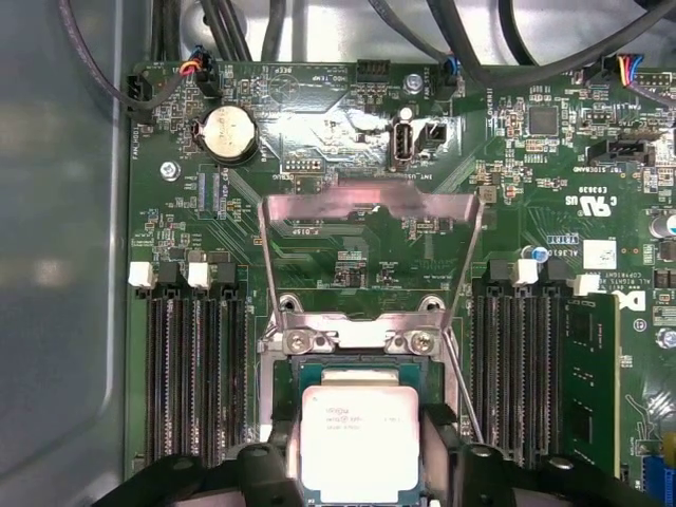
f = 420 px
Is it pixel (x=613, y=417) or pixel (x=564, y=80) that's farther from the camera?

Pixel (x=564, y=80)

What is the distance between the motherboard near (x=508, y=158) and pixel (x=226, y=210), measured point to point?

114mm

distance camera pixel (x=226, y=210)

164mm

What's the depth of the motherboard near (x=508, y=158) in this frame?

165mm

